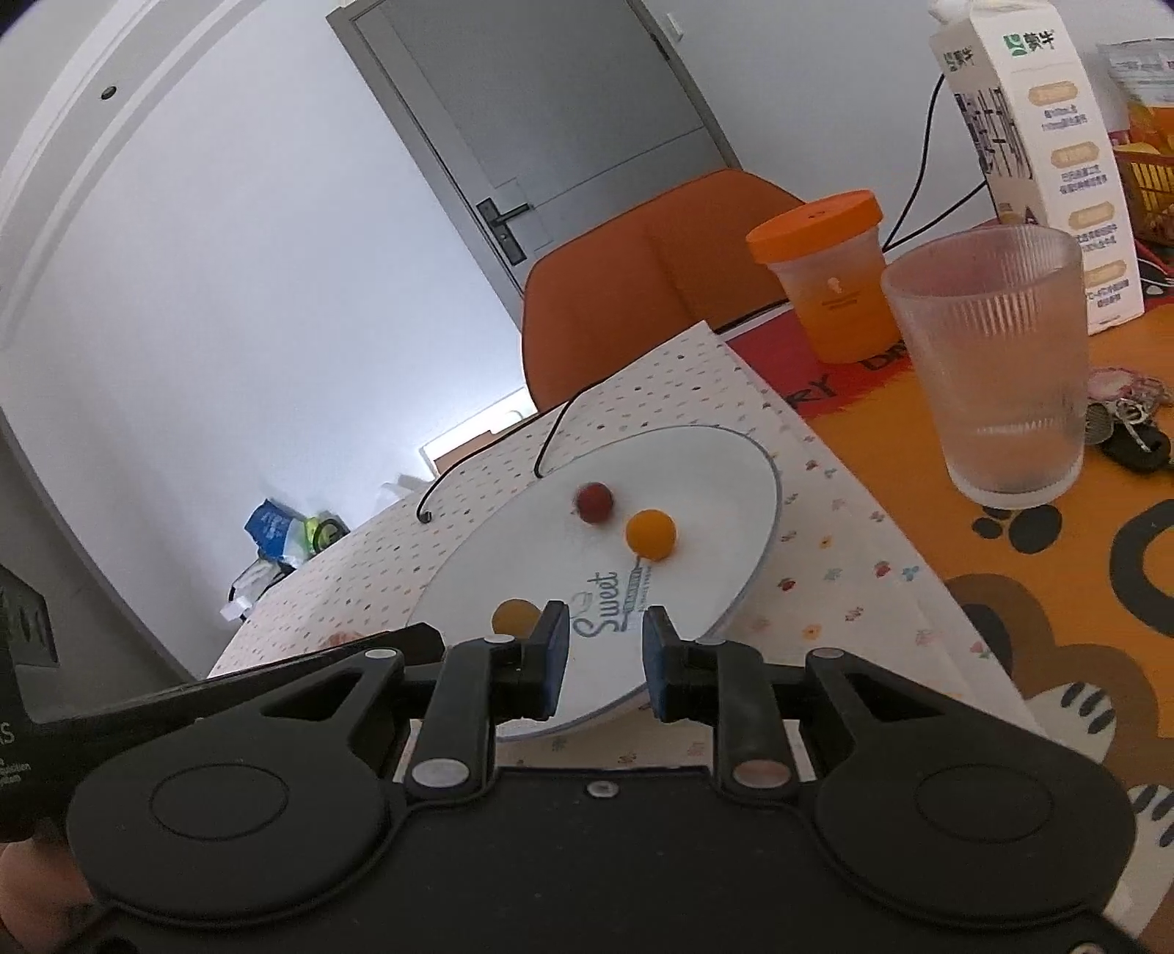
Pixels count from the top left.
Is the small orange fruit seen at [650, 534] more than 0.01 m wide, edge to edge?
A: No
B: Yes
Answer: B
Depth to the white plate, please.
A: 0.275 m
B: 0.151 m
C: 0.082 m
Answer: A
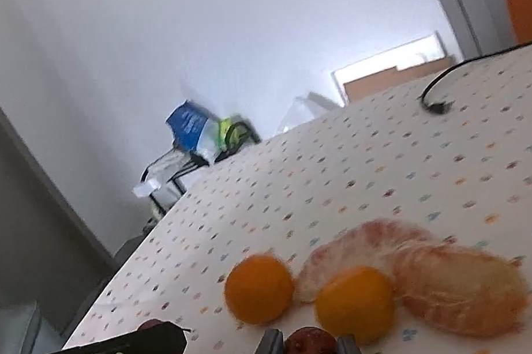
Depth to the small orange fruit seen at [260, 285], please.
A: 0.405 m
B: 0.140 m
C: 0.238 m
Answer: C
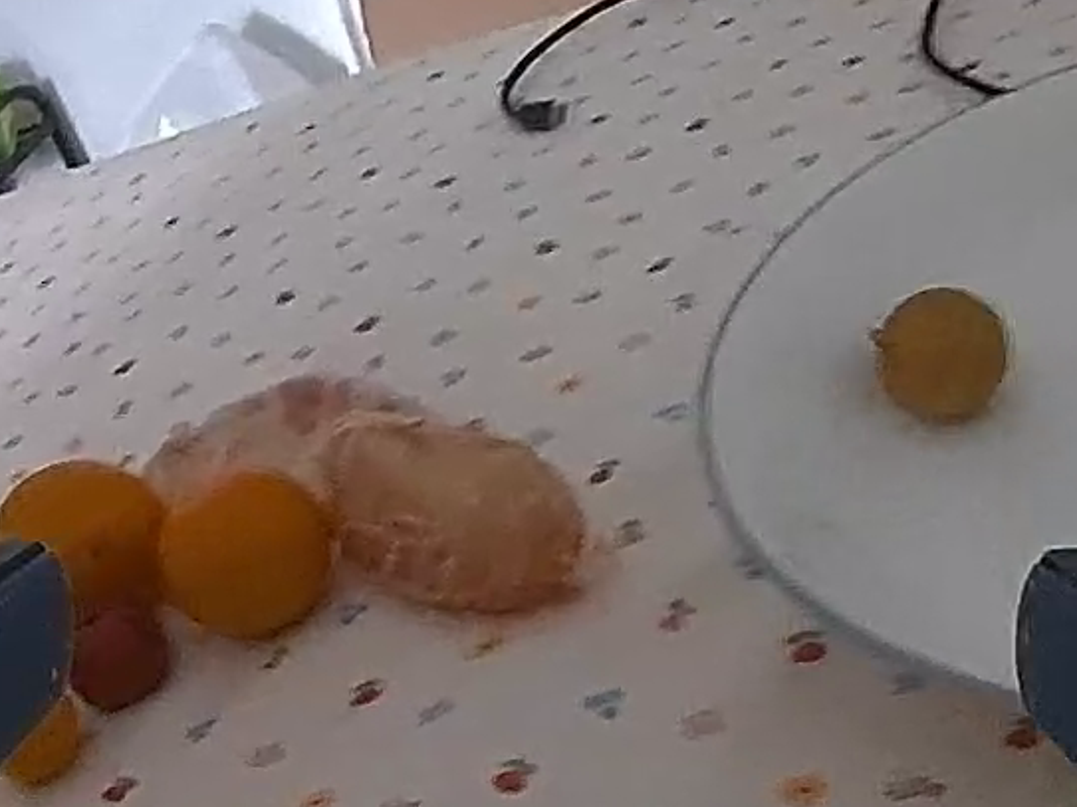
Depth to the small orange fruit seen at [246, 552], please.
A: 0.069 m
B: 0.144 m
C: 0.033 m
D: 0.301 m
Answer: D
